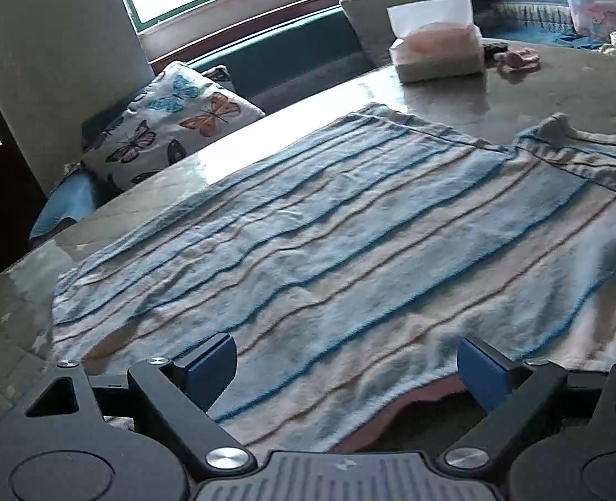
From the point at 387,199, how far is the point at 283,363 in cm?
15.1

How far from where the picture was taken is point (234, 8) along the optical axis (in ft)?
7.18

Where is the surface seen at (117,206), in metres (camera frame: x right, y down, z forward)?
(-0.275, -0.061, 0.538)

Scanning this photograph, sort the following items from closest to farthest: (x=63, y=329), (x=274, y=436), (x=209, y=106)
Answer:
(x=274, y=436) → (x=63, y=329) → (x=209, y=106)

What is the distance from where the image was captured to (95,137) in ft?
5.44

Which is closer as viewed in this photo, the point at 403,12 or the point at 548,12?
the point at 403,12

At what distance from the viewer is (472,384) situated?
112mm

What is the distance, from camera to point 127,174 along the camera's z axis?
1.41m

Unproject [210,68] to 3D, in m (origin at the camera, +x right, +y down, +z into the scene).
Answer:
(-0.459, -0.822, 1.701)

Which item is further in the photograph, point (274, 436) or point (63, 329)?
point (63, 329)

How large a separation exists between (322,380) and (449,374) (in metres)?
0.06

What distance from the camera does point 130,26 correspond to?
1.61m

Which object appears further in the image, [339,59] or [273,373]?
[339,59]

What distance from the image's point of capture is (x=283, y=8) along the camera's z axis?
6.700 ft

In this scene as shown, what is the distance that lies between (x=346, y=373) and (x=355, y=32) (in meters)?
1.99

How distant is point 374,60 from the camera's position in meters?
1.82

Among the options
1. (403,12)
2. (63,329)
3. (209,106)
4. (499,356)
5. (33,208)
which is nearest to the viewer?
(499,356)

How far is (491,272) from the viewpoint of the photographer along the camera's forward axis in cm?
20.6

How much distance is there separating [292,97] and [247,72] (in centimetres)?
24.5

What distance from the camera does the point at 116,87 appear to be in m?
1.69

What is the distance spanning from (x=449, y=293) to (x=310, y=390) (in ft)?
0.29

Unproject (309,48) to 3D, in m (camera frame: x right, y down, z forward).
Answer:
(-0.009, -0.964, 1.785)

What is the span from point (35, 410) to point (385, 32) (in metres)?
2.07
